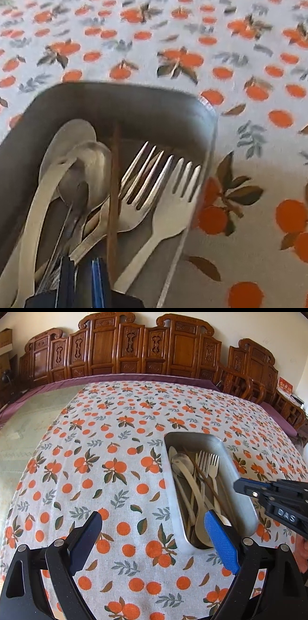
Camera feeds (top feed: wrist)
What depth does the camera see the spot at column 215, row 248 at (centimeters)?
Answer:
19.5 centimeters.
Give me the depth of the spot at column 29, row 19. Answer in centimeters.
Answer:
44.7 centimeters.
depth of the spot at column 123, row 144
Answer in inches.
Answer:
9.7 inches.
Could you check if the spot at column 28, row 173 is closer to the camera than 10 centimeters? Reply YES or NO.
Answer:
NO.
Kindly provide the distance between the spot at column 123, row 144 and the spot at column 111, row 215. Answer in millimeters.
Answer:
63 millimeters.
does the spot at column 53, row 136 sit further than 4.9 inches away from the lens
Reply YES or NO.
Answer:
YES.
